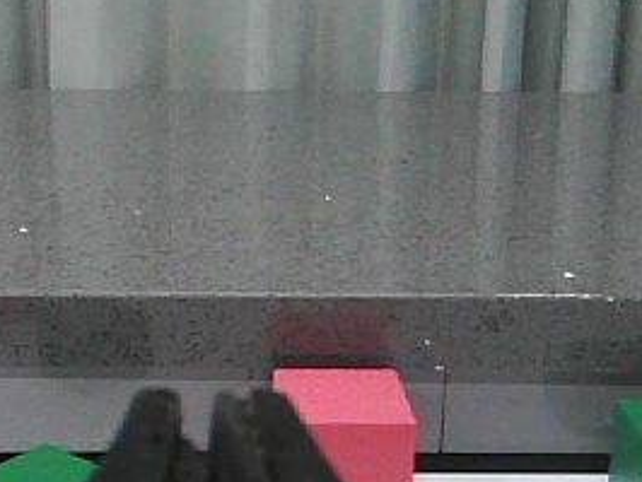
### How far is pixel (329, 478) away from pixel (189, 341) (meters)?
0.476 meters

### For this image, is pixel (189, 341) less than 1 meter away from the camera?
Yes

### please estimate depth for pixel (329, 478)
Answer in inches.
4.0 inches

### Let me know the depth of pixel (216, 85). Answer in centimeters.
120.4 centimeters

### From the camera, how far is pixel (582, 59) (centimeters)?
120.7 centimeters

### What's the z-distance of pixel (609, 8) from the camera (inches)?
47.0 inches

